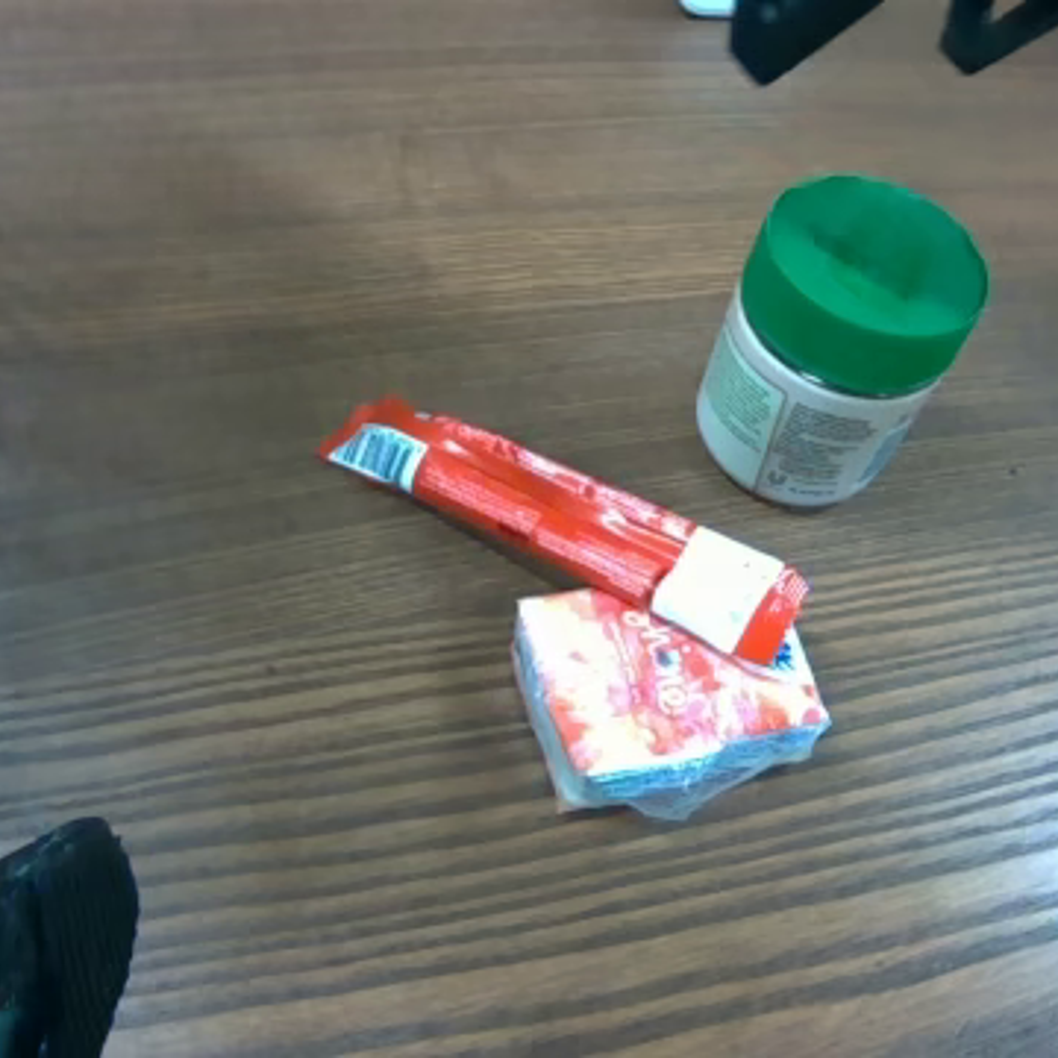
**In a swap of the green-lidded jar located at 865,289 and the red-and-white packet located at 674,568, is the green-lidded jar's trip across the image toward the right or left?
1. right
2. left**
2

**If the camera photo were rotated 180 degrees, which side of the green-lidded jar would the red-and-white packet located at 674,568 appear on: left or right?
1. right
2. left**
1

